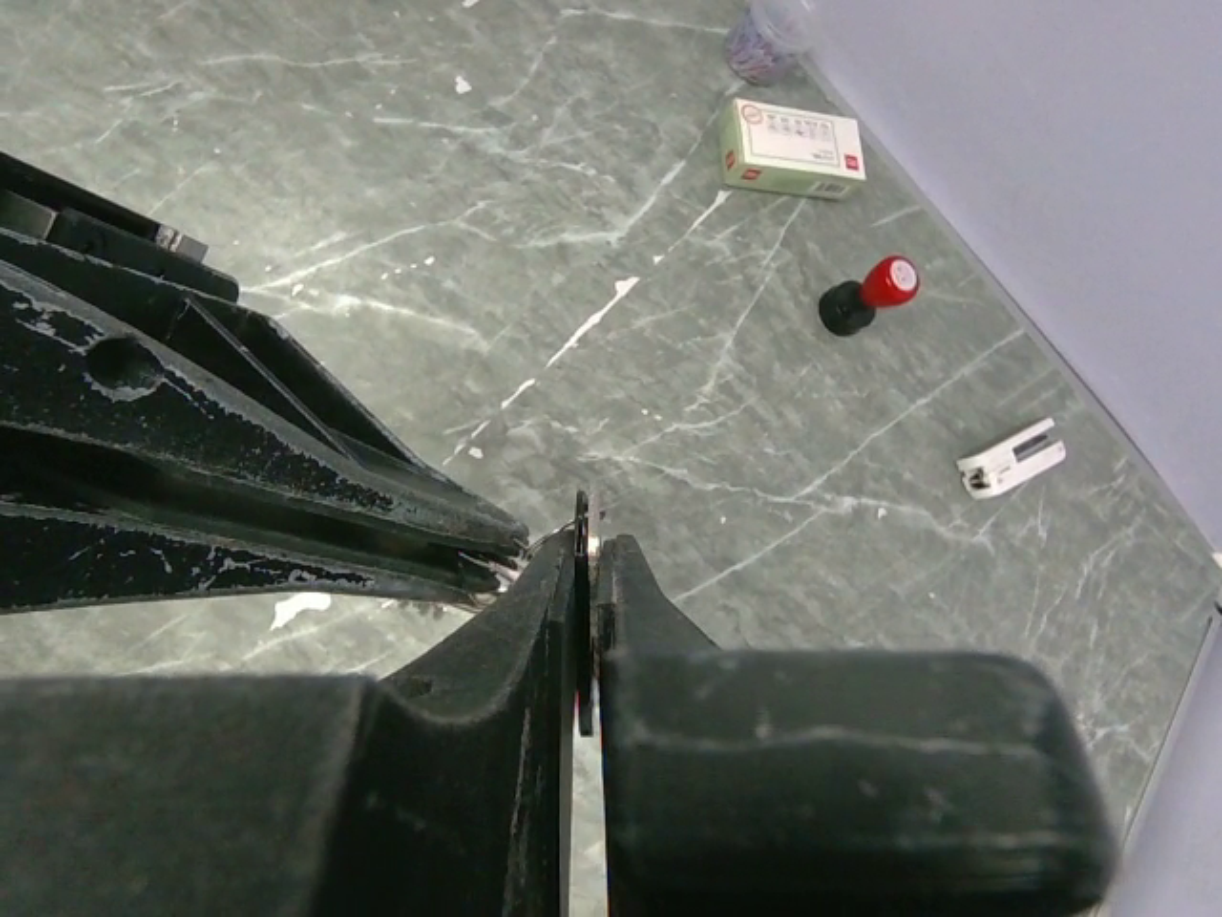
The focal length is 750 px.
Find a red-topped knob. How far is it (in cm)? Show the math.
Location: (892, 281)
Opposite edges: (870, 306), (911, 264)
Span in the image = sqrt((911 - 870)^2 + (306 - 264)^2) = 59 px
Real span: about 4.0 cm
Depth = focal length * real span / span in the image = 750 * 4.0 / 59 = 50.8 cm
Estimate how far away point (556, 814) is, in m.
0.07
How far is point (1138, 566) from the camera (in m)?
0.68
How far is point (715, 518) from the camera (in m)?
0.53
